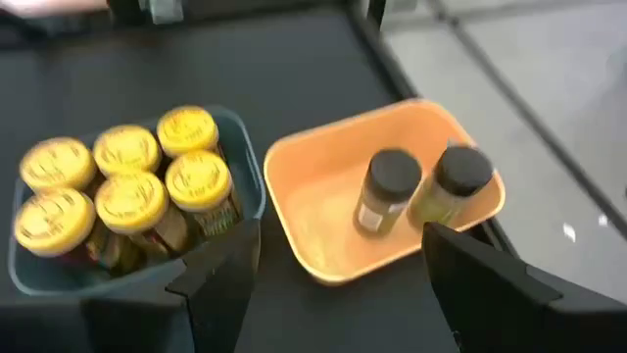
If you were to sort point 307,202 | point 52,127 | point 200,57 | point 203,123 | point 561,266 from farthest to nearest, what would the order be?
point 561,266, point 200,57, point 52,127, point 307,202, point 203,123

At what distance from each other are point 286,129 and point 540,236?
1.247 meters

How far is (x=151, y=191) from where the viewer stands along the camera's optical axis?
0.246m

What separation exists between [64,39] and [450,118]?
1.899ft

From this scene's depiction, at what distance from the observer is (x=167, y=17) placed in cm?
51.7

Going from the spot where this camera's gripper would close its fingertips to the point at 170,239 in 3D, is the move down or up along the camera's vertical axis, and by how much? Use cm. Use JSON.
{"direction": "down", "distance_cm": 3.5}

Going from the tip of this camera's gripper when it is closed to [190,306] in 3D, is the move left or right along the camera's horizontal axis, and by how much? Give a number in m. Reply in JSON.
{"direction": "left", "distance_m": 0.033}

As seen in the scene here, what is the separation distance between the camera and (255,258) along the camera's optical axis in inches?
3.88

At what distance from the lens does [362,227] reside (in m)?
0.326

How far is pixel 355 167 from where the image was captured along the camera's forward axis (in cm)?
38.7

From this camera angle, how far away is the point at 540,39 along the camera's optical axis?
188.4 cm

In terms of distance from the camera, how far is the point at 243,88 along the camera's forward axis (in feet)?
1.502

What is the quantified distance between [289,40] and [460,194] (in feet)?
1.238

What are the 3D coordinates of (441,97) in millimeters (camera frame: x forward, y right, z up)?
(1615, 641, 410)

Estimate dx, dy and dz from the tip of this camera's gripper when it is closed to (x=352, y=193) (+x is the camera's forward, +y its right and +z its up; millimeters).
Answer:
(261, 32, 1)

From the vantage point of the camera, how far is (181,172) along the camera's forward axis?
0.257m

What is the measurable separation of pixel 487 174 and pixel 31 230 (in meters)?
0.349

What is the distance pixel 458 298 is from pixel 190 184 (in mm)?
215

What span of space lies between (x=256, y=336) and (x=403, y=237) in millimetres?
176

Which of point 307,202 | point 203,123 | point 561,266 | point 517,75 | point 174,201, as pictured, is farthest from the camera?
point 517,75

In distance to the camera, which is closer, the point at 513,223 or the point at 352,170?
the point at 352,170

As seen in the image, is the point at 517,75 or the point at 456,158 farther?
the point at 517,75

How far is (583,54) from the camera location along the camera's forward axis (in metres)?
1.817

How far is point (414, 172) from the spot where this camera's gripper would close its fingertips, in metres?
0.173

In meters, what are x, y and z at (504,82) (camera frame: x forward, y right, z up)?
(1.681, 1.003, 0.506)

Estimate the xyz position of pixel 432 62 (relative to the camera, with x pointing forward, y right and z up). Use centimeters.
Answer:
(175.6, 64.9, 64.1)
